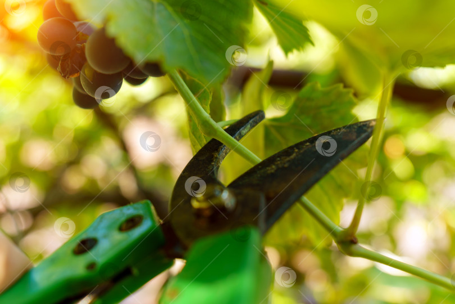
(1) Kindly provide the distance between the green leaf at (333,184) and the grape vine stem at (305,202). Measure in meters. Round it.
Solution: 0.07 m
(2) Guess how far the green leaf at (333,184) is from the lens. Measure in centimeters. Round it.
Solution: 28 cm
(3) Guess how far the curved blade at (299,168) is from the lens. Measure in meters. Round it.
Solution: 0.19 m
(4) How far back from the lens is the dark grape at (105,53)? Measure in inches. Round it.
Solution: 8 in
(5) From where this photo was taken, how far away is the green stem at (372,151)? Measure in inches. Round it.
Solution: 9 in
